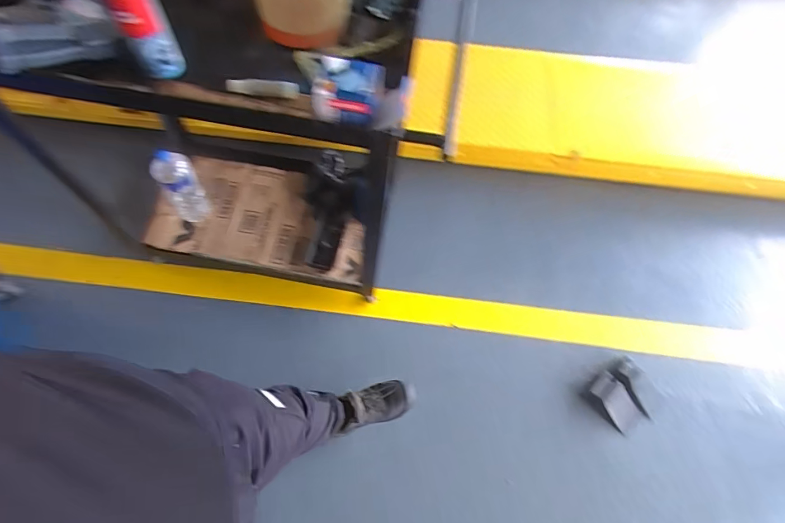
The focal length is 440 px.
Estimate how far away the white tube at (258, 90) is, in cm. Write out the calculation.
Endpoints: (225, 85), (300, 91)
Physical span ≈ 12.7 cm
Span in pixels = √((300 − 225)² + (91 − 85)²) = 75 px
Depth = focal length × physical span ÷ span in pixels = 440 × 12.7 ÷ 75 = 74.5 cm
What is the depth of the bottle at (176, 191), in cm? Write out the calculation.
Endpoints: (158, 150), (205, 220)
Physical span ≈ 26.0 cm
Span in pixels = √((205 − 158)² + (220 − 150)²) = 84 px
Depth = focal length × physical span ÷ span in pixels = 440 × 26.0 ÷ 84 = 136.2 cm
